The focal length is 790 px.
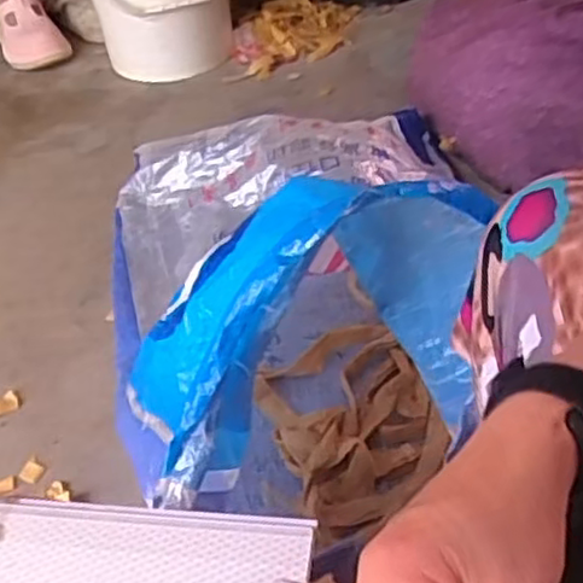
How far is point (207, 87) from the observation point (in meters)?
1.505

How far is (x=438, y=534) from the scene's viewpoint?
275mm

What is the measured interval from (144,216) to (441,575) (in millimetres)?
926

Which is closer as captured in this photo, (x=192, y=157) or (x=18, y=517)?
(x=18, y=517)

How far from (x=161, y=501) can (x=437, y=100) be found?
32.47 inches

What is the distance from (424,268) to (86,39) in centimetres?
130.0

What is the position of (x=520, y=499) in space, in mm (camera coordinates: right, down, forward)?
(82, 74, 285)

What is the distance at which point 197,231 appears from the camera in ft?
3.574

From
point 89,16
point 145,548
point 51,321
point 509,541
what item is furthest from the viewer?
point 89,16

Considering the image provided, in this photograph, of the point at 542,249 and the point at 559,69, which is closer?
the point at 542,249

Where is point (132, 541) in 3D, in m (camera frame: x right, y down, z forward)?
(-0.079, 0.124, 0.398)

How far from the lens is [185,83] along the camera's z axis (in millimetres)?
1516

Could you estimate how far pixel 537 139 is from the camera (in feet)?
3.627

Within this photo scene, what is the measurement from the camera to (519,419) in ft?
1.025

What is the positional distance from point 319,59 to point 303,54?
36 millimetres

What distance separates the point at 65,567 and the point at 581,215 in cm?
33.2

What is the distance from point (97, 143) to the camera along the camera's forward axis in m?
1.388

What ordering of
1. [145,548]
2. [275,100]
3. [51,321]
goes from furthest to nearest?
[275,100]
[51,321]
[145,548]

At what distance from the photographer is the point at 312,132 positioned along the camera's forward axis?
3.453 feet

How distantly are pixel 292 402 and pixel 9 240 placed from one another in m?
0.544

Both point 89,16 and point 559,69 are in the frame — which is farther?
point 89,16

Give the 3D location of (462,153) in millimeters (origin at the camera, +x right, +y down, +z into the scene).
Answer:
(256, -206, 1177)

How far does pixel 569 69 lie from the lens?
1.095 m
